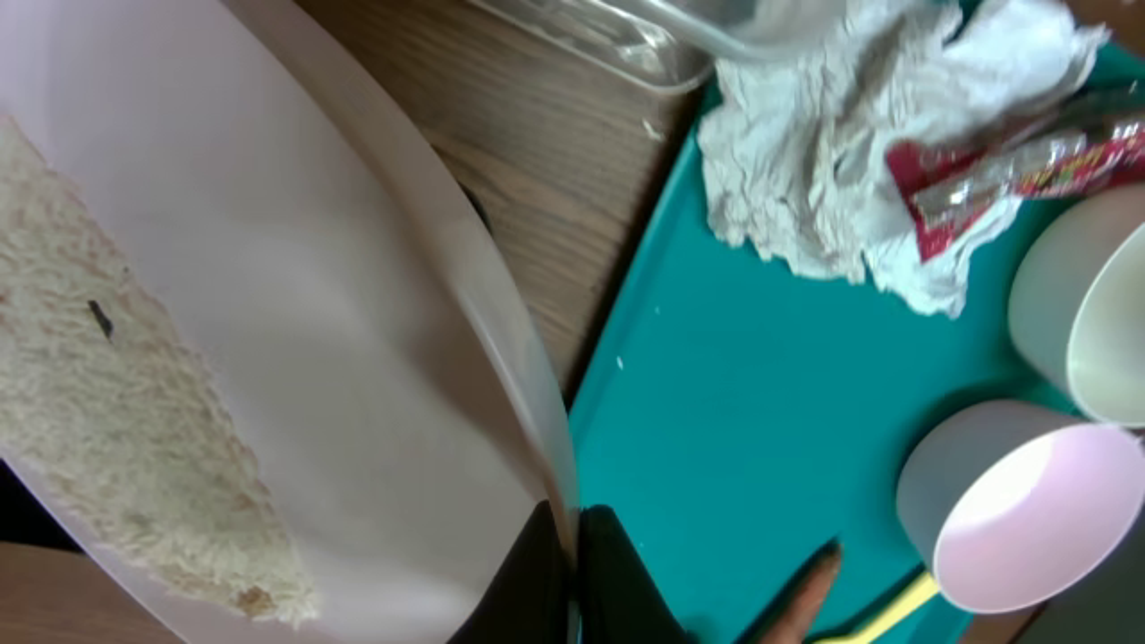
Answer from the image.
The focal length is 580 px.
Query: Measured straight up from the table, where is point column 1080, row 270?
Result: around 3.1 cm
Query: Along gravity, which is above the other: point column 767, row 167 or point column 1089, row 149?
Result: point column 1089, row 149
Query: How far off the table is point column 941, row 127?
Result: around 2.2 cm
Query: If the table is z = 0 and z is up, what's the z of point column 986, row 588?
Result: around 3.0 cm
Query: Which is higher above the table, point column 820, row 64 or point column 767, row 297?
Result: point column 820, row 64
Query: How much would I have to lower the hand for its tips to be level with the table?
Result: around 16.8 cm
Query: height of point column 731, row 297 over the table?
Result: around 0.0 cm
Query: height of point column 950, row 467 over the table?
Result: around 2.3 cm
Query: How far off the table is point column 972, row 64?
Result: around 2.9 cm
